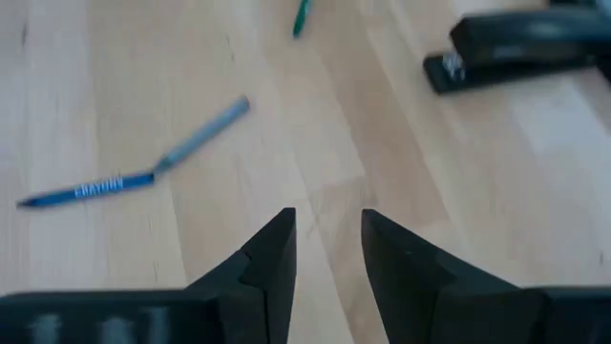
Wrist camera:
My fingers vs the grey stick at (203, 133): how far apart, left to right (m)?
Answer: Roughly 0.087m left for the grey stick at (203, 133).
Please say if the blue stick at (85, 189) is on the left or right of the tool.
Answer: That's left.
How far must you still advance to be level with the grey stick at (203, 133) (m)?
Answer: Approx. 0.131m.
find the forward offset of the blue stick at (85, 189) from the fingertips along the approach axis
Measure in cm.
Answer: 9.9cm in the pointing direction.
